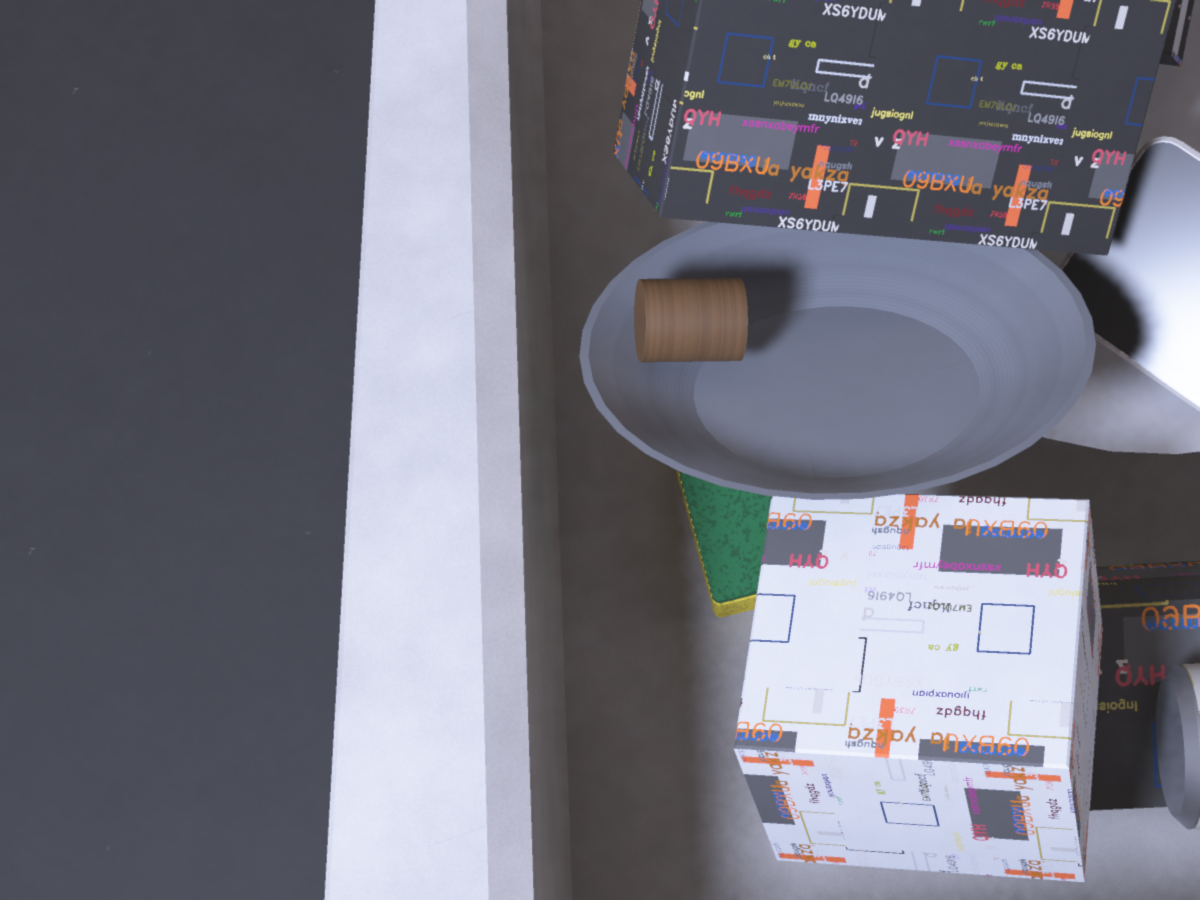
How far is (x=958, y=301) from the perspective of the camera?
86.8 centimetres

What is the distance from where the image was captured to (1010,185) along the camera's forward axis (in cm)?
84.7

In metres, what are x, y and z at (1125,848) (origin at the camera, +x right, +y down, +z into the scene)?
(0.189, 0.143, 0.911)

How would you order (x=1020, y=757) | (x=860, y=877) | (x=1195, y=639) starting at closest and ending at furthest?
(x=1020, y=757) < (x=1195, y=639) < (x=860, y=877)

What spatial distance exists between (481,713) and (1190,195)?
0.32 meters

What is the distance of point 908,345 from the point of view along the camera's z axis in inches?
33.85

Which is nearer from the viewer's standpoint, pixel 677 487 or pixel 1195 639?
pixel 1195 639

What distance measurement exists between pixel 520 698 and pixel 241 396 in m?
1.07

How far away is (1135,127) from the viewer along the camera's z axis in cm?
84.8

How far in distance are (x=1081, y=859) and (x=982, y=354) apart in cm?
17.5

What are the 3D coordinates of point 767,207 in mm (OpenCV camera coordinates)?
(55, -79, 829)

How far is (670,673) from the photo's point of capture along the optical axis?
94.1 cm

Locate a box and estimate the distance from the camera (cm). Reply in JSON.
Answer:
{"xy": [925, 684], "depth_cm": 74.3}

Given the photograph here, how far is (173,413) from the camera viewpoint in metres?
1.81

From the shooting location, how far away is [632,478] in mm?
965

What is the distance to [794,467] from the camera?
2.666 feet

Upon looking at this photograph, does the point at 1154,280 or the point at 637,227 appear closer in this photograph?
the point at 1154,280

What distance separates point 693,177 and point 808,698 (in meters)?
0.18
